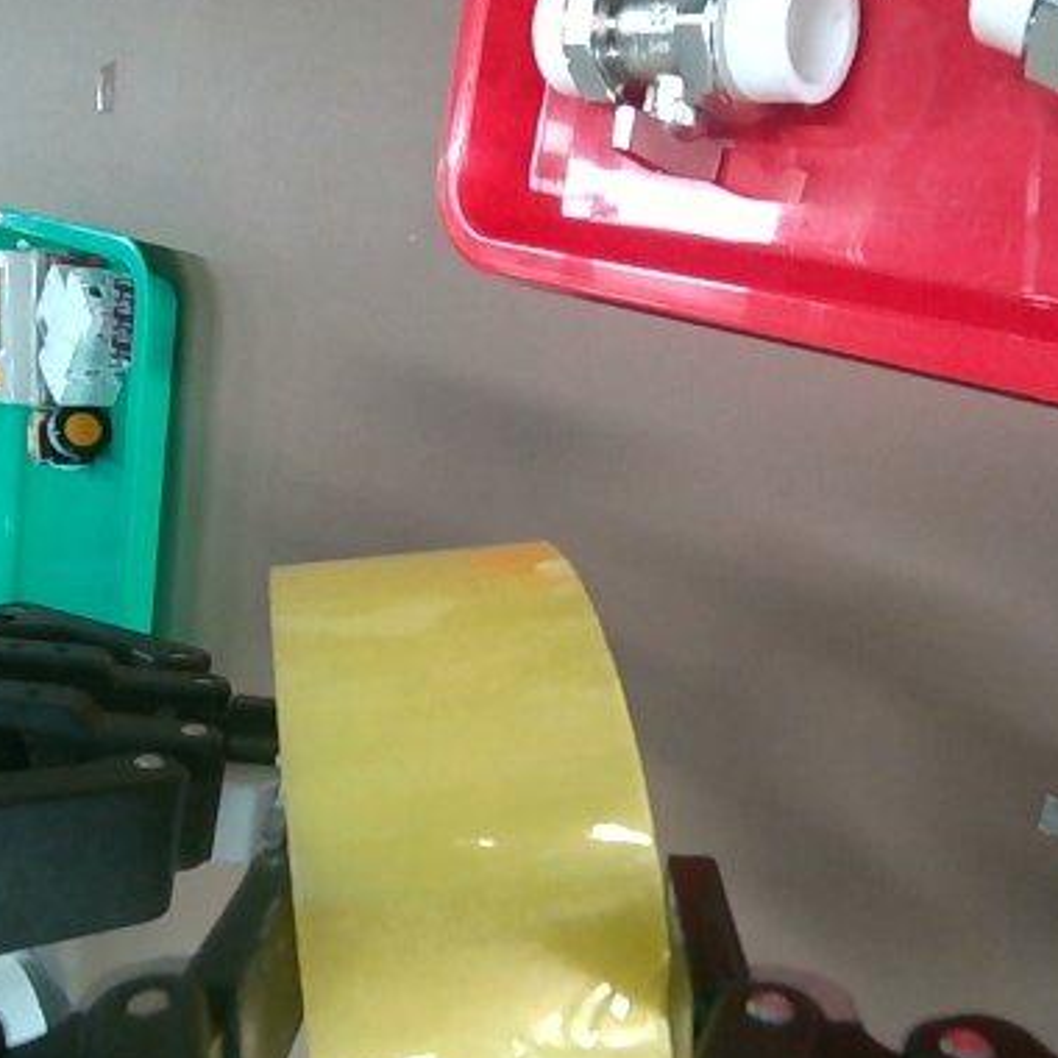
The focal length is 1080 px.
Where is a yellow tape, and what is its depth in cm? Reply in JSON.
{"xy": [463, 792], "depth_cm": 13.9}
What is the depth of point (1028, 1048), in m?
0.107
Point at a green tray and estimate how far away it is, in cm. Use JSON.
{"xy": [62, 541], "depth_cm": 75.0}
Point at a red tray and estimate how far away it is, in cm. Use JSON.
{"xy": [959, 224], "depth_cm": 30.5}
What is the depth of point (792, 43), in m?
0.297
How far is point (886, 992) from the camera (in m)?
0.340
